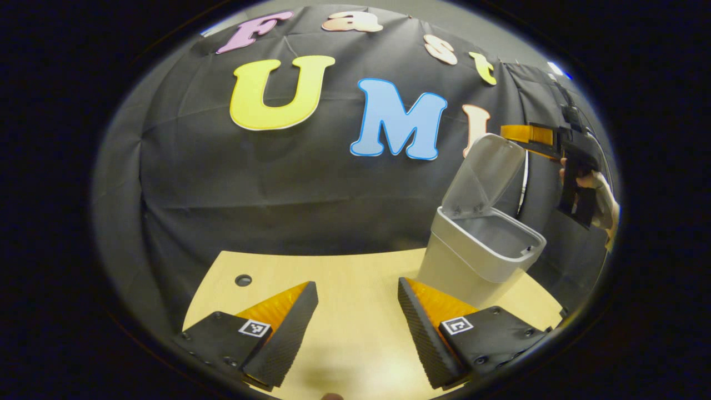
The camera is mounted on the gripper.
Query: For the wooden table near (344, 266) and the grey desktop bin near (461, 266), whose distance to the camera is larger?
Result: the wooden table
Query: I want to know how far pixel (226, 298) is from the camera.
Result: 12.8 inches
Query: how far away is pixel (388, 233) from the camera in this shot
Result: 27.9 inches
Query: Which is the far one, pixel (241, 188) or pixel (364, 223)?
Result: pixel (364, 223)
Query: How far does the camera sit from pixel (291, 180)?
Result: 21.4 inches
